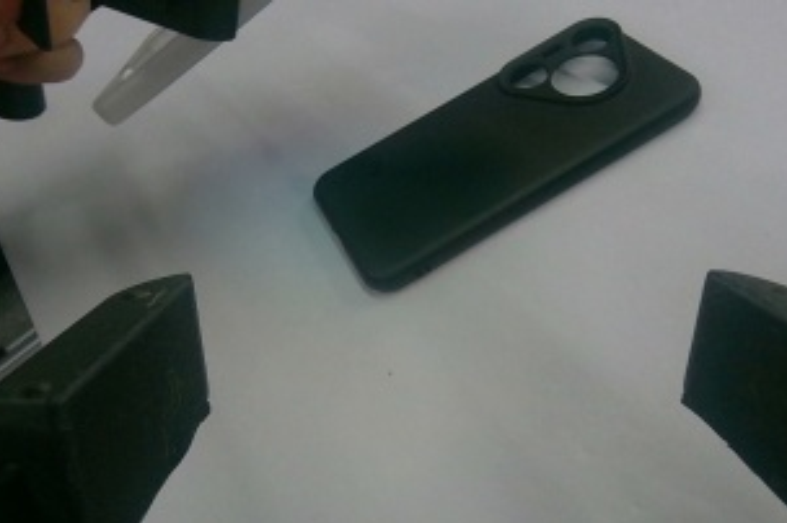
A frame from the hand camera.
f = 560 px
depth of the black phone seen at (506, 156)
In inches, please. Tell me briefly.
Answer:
The estimated depth of the black phone seen at (506, 156) from the camera is 9.4in.
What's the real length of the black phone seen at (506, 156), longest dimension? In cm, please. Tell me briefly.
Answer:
Along its longest axis, the black phone seen at (506, 156) measures 16.2cm.
